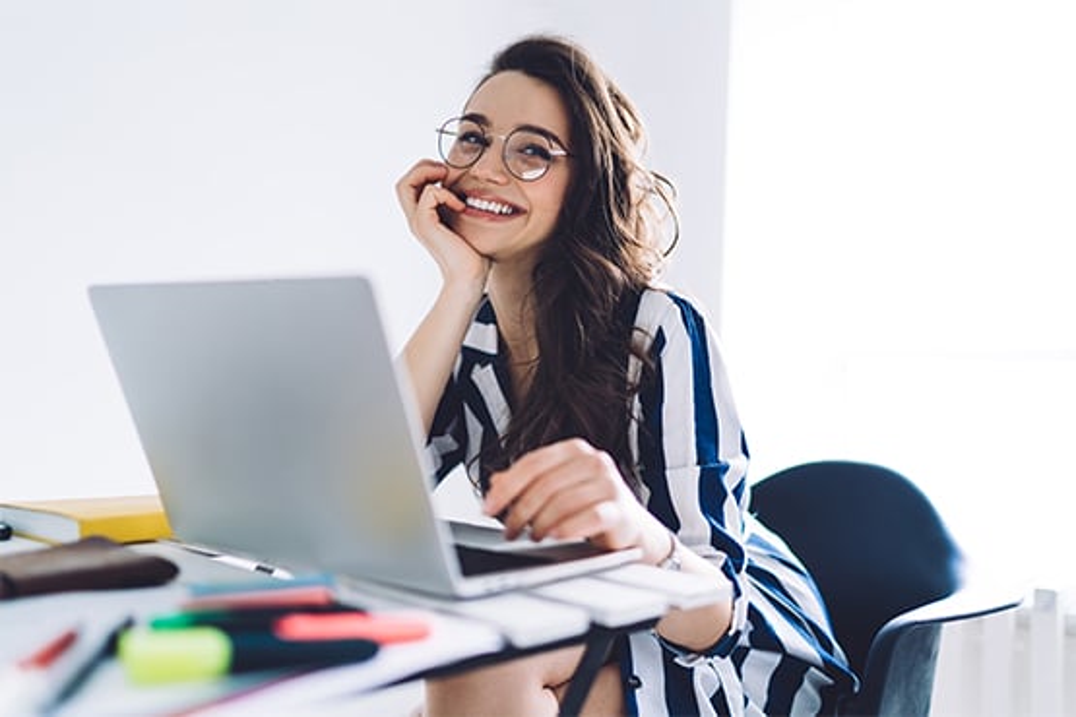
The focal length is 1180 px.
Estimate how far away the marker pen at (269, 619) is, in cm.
57.6
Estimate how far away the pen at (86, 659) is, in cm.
53.6
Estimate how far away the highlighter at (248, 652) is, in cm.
52.9
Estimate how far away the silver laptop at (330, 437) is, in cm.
72.9
